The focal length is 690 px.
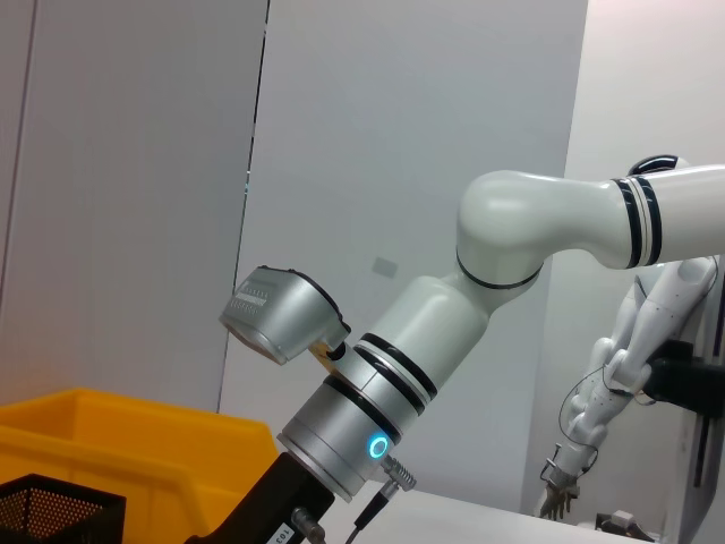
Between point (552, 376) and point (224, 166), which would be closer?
point (224, 166)

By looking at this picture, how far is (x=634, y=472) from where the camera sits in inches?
94.40

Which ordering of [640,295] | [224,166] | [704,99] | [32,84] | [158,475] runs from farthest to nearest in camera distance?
[704,99] → [640,295] → [224,166] → [32,84] → [158,475]

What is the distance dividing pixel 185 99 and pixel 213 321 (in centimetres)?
28.3

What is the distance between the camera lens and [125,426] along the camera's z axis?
0.610 metres

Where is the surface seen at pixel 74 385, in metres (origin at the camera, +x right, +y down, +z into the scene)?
(-0.253, 0.101, 0.630)

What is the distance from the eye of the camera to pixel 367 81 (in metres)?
0.889

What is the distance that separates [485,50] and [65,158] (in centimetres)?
52.4

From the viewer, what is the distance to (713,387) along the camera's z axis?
1888 mm

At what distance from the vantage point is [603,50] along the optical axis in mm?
2418

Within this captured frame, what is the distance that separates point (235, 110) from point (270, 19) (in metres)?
0.147

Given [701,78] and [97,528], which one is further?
[701,78]

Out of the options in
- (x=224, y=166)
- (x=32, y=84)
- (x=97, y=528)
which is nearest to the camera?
(x=97, y=528)

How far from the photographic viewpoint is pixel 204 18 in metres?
0.769

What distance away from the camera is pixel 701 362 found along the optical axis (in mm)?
1936

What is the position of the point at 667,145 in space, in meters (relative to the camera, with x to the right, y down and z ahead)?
(1.074, -0.443, 2.387)

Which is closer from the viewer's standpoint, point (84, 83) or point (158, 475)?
point (158, 475)

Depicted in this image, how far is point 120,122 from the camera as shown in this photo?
645 mm

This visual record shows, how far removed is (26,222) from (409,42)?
531 millimetres

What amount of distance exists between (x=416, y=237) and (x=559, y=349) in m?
1.760

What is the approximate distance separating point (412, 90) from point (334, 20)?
5.44 inches

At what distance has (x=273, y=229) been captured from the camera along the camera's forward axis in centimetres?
91.5

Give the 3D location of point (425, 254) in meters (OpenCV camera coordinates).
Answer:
(0.090, -0.026, 0.877)
